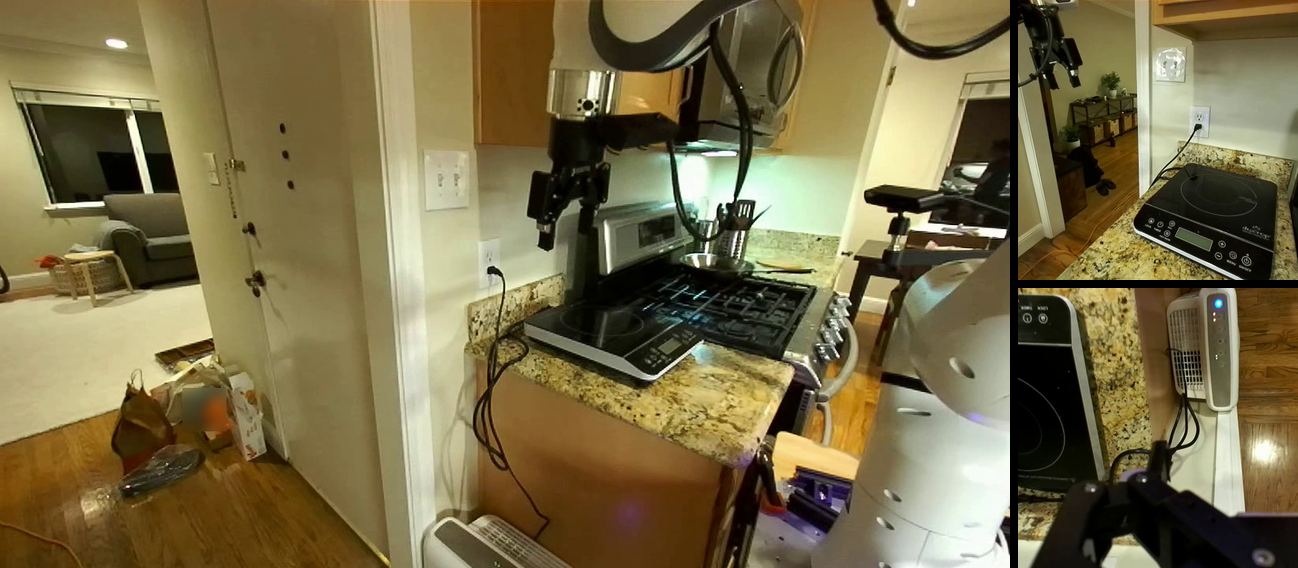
**Question:** How much more depth does the white appliance at (1220, 384) have than pixel (1090, 304)? (in inches)
**Answer:** 20.2 in

**Question:** I wonder if pixel (1255, 460) is further away from the camera than pixel (1213, 361). Write 1 for yes and 0 for no.
**Answer:** 1

**Question:** Please tell me the depth of pixel (1041, 483) as seen from the camera. (in inches)
**Answer:** 23.5 in

**Question:** From the viewpoint of this shot, is pixel (1101, 422) under 10 in away? Write 1 for yes and 0 for no.
**Answer:** 0

**Question:** What's the z-distance of pixel (1226, 314) from the camera? (in inches)
**Answer:** 34.0 in

**Question:** How far does the white appliance at (1220, 384) sit from pixel (1222, 552)? (in inches)
**Answer:** 37.3 in

**Question:** Find the distance between pixel (1090, 304) and pixel (1213, 361). (in inches)
**Answer:** 22.1 in

